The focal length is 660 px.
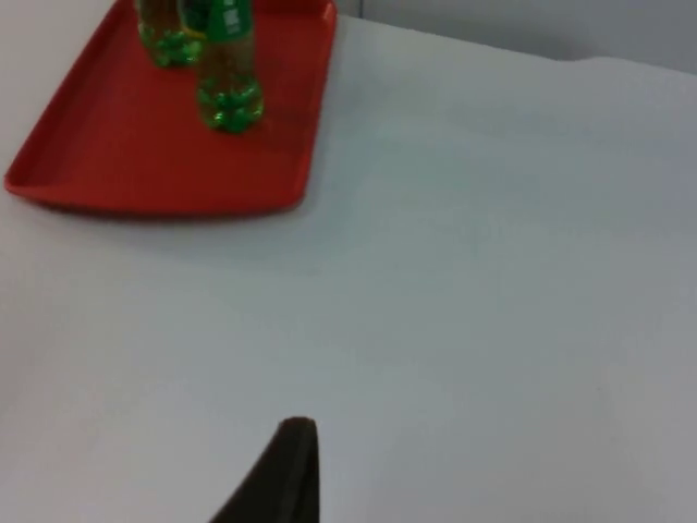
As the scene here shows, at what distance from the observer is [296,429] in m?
0.11

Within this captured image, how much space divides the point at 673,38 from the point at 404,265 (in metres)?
0.39

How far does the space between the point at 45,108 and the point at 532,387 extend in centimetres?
52.7

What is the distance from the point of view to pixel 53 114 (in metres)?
0.63

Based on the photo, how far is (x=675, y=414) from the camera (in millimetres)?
440

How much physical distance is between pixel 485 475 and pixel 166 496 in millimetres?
196

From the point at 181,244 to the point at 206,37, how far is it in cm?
17.2

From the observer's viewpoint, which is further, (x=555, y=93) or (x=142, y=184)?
(x=555, y=93)

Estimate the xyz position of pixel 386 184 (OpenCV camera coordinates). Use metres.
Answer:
(0.034, -0.085, 0.585)

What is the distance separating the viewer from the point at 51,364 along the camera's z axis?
1.534 feet

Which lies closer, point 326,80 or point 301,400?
point 301,400

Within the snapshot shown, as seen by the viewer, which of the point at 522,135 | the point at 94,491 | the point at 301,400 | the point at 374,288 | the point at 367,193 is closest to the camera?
the point at 94,491

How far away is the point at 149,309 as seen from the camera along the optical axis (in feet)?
1.63

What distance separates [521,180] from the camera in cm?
58.7

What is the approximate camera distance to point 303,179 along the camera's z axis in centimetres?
57.2

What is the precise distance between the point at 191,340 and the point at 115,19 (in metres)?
0.45

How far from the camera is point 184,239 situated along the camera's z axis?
1.784 ft

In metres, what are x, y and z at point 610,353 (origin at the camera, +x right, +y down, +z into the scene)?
(0.185, 0.052, 0.471)

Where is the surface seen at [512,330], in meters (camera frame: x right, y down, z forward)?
(0.120, 0.037, 0.484)

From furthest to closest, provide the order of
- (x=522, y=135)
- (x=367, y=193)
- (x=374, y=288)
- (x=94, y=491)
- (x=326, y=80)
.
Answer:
1. (x=326, y=80)
2. (x=522, y=135)
3. (x=367, y=193)
4. (x=374, y=288)
5. (x=94, y=491)

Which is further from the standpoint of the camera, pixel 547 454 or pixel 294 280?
pixel 294 280

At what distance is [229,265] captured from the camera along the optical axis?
0.53 m
